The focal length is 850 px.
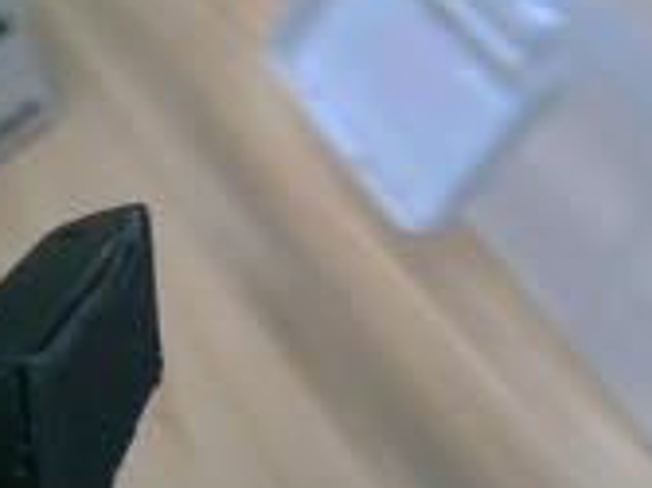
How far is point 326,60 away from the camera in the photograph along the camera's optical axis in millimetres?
204

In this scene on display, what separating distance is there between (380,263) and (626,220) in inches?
2.99

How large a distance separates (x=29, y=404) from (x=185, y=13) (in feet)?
0.798

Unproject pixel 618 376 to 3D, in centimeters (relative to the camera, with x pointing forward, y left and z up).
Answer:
(22.3, -7.8, -3.5)

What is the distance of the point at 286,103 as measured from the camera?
0.270m

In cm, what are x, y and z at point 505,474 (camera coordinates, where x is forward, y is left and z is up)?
(20.9, -4.4, -5.6)

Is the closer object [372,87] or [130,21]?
[372,87]

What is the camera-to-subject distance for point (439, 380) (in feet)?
0.728

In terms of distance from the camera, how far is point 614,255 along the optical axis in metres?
0.243

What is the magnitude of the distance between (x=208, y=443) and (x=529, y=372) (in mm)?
84

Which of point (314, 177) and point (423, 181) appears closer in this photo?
point (423, 181)

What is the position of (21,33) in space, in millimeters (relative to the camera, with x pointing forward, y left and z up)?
(231, 83, 58)

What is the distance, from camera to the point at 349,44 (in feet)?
0.652

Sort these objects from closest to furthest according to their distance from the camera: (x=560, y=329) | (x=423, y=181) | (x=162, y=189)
(x=423, y=181) → (x=560, y=329) → (x=162, y=189)

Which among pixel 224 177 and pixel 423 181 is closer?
pixel 423 181

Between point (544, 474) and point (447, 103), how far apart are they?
9.6cm

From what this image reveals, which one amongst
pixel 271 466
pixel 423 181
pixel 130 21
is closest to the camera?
pixel 423 181

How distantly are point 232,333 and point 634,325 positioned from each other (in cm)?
11.0

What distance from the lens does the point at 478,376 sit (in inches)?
8.76

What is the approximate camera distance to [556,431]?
21.5 cm

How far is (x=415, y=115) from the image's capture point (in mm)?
187

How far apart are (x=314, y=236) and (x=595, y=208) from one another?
0.279ft

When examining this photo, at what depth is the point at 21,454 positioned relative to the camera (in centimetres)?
6.7
